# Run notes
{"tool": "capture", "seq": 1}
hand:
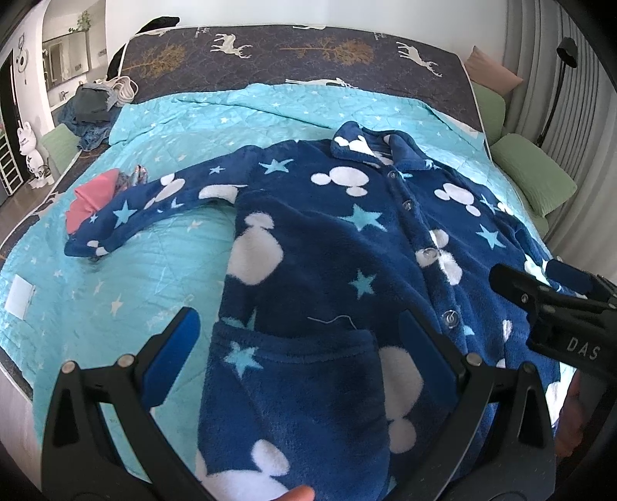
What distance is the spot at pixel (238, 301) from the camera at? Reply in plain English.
It's roughly 19.9 cm from the lens.
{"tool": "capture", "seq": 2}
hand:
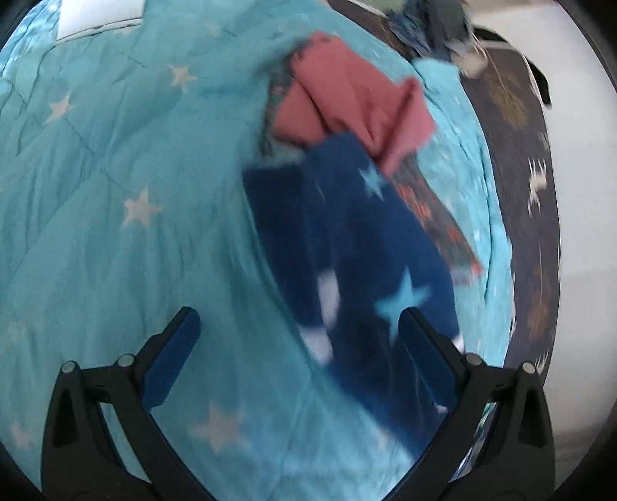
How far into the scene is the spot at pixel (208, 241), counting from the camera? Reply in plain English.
The camera is 13.6 cm from the spot at pixel (208, 241).
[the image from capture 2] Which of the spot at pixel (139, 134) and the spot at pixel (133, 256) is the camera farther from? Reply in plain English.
The spot at pixel (139, 134) is deeper.
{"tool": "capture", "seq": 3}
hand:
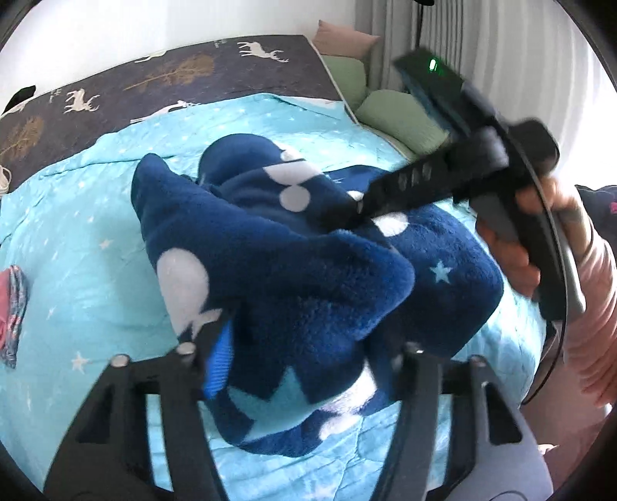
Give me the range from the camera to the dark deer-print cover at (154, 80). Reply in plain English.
75.1 cm, roughly.
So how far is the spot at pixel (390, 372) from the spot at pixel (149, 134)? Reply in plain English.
That's roughly 91.9 cm.
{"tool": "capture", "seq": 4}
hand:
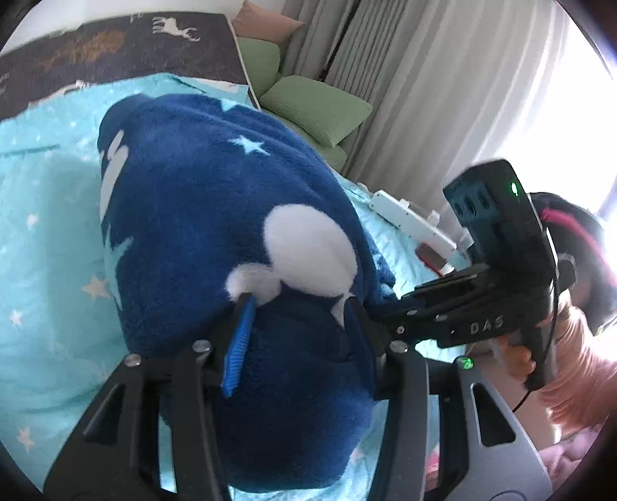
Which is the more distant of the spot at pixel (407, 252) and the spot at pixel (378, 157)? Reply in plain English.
The spot at pixel (378, 157), I'd say.
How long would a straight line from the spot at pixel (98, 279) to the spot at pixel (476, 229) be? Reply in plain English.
31.1 cm or so.
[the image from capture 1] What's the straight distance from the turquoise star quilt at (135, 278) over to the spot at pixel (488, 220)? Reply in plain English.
Somewhere around 51.1 cm.
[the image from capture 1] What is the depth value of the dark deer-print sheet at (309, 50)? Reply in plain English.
Roughly 86.6 cm from the viewpoint.
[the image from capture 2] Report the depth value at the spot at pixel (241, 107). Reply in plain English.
Somewhere near 17.7 cm.
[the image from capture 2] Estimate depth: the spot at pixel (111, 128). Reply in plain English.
It's roughly 12.5 cm from the lens.
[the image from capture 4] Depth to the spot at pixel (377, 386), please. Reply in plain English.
That's 6.5 cm.
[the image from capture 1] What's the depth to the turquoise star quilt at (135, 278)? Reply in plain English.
That's 23.3 cm.
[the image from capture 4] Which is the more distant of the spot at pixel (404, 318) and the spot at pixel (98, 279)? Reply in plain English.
I'd go with the spot at pixel (98, 279).
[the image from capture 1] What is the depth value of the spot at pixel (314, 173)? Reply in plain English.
Maybe 36.3 cm.
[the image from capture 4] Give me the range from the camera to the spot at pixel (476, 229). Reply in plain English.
Depth: 12.1 cm.
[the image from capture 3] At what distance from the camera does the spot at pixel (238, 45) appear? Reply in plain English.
That's 88.9 cm.
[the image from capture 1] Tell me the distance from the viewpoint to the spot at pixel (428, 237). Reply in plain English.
Roughly 24.4 cm.
